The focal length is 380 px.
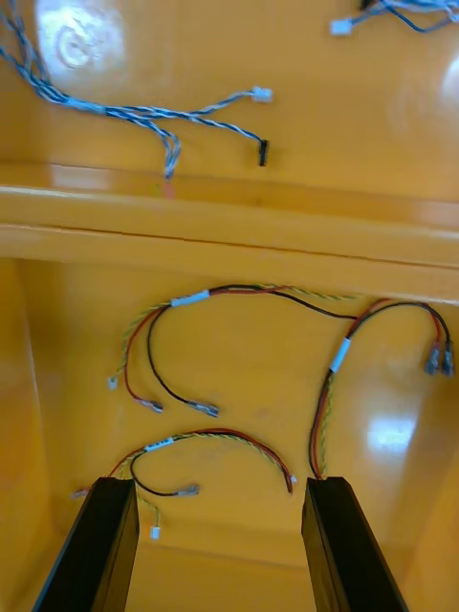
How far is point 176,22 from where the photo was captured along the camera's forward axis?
177 millimetres

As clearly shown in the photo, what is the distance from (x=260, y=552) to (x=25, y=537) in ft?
0.61

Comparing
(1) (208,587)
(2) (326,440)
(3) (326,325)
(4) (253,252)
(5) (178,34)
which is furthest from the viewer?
(1) (208,587)

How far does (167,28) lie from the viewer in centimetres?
17.8

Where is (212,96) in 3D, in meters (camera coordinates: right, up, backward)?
(-0.004, 0.105, -0.187)

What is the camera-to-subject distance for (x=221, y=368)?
9.77 inches

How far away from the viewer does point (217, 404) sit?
0.26 meters

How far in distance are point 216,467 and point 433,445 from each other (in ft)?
0.51

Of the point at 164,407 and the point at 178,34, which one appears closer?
the point at 178,34

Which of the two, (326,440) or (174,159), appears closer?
(174,159)

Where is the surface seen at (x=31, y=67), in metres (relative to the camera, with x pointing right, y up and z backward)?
(-0.096, 0.120, -0.188)

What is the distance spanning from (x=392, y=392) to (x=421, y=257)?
0.13 meters

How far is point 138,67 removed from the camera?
0.19m

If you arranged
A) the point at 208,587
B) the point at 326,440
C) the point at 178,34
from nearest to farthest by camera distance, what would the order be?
the point at 178,34 → the point at 326,440 → the point at 208,587

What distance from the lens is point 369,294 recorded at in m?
0.16

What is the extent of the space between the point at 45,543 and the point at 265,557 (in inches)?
7.30

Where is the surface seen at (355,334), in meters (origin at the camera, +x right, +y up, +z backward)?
(0.082, -0.017, -0.231)

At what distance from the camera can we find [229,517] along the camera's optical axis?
0.989ft

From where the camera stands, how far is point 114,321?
0.794ft

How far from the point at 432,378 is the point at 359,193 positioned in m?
0.13

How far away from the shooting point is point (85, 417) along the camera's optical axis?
27.5 cm

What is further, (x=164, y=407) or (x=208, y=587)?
(x=208, y=587)

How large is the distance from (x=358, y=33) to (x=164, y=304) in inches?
6.68
